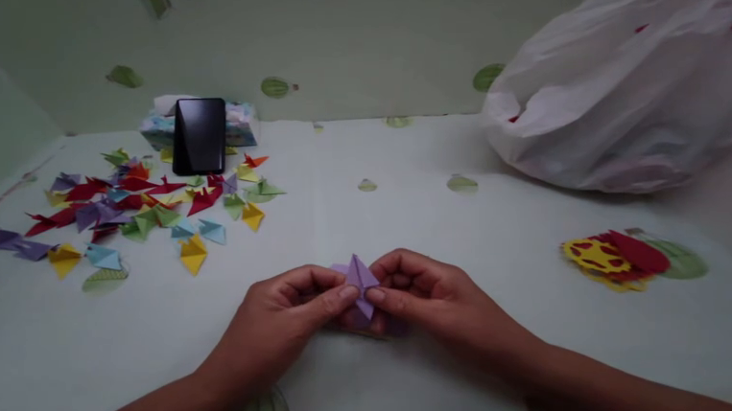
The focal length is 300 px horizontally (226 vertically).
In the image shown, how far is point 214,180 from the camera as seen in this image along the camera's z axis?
41.5 cm

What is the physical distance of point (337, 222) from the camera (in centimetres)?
37.7

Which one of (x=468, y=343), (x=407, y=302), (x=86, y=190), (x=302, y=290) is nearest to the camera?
(x=468, y=343)

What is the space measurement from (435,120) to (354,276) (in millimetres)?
498

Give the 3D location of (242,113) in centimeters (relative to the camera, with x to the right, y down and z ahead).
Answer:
(-20.6, -20.5, 47.8)

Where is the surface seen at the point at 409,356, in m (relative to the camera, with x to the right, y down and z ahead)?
(0.035, 0.165, 0.252)

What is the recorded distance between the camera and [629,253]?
1.166 ft

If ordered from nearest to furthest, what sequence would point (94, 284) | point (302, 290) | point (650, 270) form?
point (302, 290)
point (94, 284)
point (650, 270)

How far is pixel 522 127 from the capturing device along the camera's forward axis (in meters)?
0.379

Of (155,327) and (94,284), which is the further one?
(94,284)

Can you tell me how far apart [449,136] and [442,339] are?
0.465 meters

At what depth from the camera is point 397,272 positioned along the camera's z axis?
0.246 metres

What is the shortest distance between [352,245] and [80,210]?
1.147 feet

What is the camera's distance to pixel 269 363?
17.9 centimetres

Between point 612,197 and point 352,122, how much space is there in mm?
433

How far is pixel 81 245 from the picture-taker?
0.315 metres

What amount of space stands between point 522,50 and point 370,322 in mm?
448

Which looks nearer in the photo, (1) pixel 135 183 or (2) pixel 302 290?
(2) pixel 302 290

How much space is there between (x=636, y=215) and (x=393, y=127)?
0.392m

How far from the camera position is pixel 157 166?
1.486 feet

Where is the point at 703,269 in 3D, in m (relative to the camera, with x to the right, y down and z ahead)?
(0.344, 0.087, 0.347)

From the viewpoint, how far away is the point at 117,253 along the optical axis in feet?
1.029

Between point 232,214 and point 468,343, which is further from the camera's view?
point 232,214
